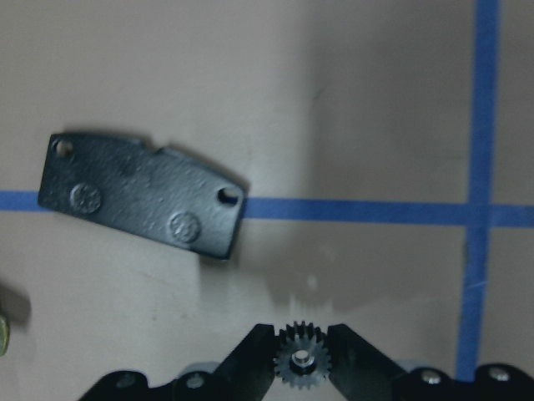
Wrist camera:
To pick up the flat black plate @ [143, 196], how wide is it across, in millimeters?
About 39 millimeters across.

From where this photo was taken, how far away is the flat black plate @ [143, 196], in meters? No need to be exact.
It's roughly 0.17 meters from the lens.

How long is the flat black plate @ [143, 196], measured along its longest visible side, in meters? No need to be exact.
It's about 0.09 meters long.

